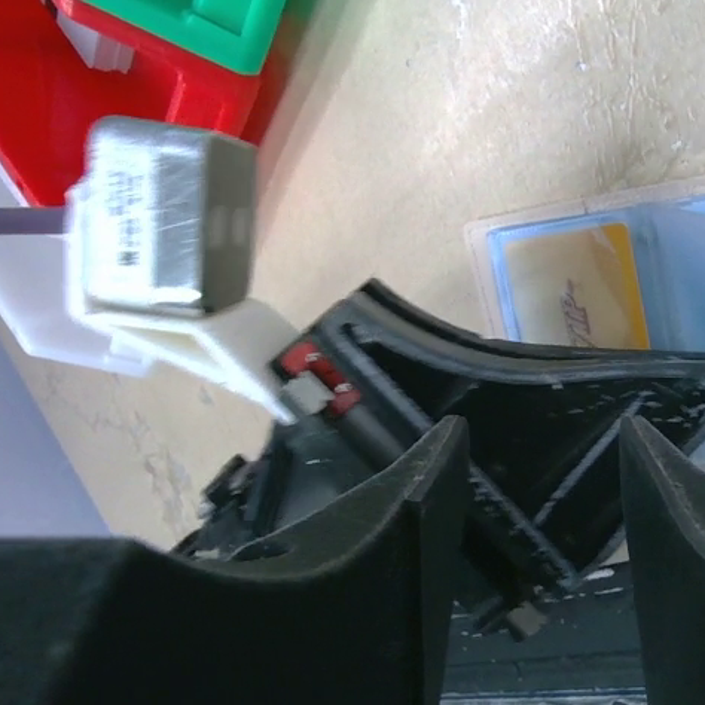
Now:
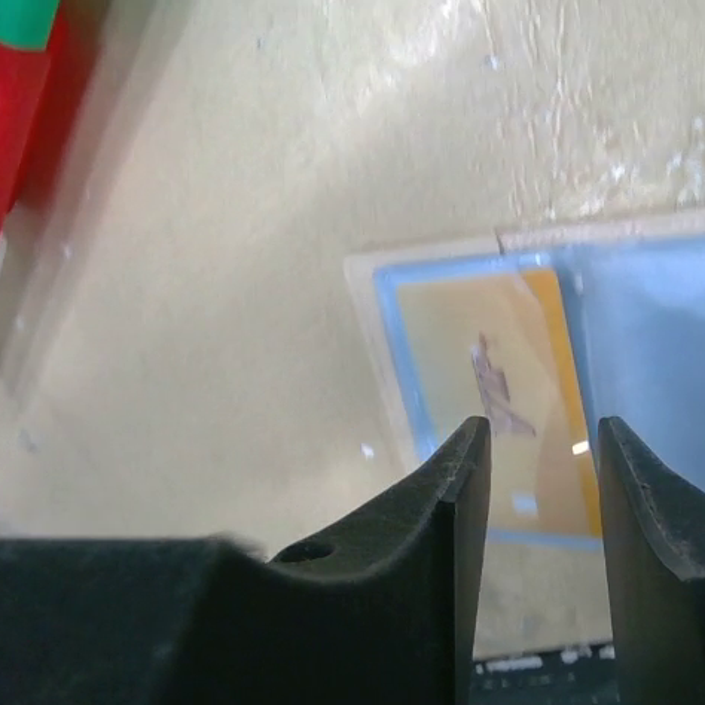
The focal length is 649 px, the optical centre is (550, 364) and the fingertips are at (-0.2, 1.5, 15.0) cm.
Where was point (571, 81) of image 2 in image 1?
[640, 77]
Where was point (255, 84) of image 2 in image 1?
[402, 93]
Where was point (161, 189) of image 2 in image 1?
[327, 178]
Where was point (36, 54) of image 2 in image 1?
[253, 76]
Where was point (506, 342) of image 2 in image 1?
[588, 284]
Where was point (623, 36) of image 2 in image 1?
[679, 40]
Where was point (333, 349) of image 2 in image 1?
[452, 298]
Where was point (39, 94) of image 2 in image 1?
[251, 106]
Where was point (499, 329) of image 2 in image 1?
[582, 274]
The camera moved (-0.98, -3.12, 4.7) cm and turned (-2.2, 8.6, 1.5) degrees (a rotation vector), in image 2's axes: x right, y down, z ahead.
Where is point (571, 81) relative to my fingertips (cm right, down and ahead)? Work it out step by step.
Match in image 1: (640, 77)
Lens distortion: small
Without the rotation = (640, 77) rotated by (2.2, -8.6, -1.5) degrees = (535, 48)
Disparity in x = 535 - 571 = -36 px
Pixels from centre = 535 - 550 = -15 px
Depth = (focal length * move right - pixels from centre * move ahead) / disparity = (649 * (-0.98) - (-15) * 4.7) / (-36) = (-636.02 - (-70.5)) / (-36) = -565.52 / (-36) = 15.7 cm
Right of the camera = (x - centre x) * depth / focal length = (571 - 550) * 15.7 / 649 = 0.5 cm
Down from the camera = (y - centre y) * depth / focal length = (81 - 364) * 15.7 / 649 = -6.8 cm
From the fingertips = (right, down, depth) - fingertips = (0.5, -6.8, 15.7) - (-0.2, 1.5, 15.0) = (0.7, -8.3, 0.7) cm
Would closing now pinch that exact spot? no
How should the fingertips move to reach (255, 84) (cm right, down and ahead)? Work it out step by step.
Match in image 1: (402, 93)
Lens distortion: small
Without the rotation = (402, 93) rotated by (2.2, -8.6, -1.5) degrees = (283, 55)
Disparity in y = 55 - 84 = -29 px
Pixels from centre = 55 - 364 = -309 px
Depth = (focal length * move down - pixels from centre * move ahead) / disparity = (649 * (-3.12) - (-309) * 4.7) / (-29) = (-2024.88 - (-1452.3)) / (-29) = -572.58 / (-29) = 19.7 cm
Right of the camera ≈ -9.1 cm
Down from the camera ≈ -8.6 cm
From the fingertips = (right, down, depth) - fingertips = (-9.1, -8.6, 19.7) - (-0.2, 1.5, 15.0) = (-8.9, -10.1, 4.7) cm
Would closing now pinch that exact spot? no
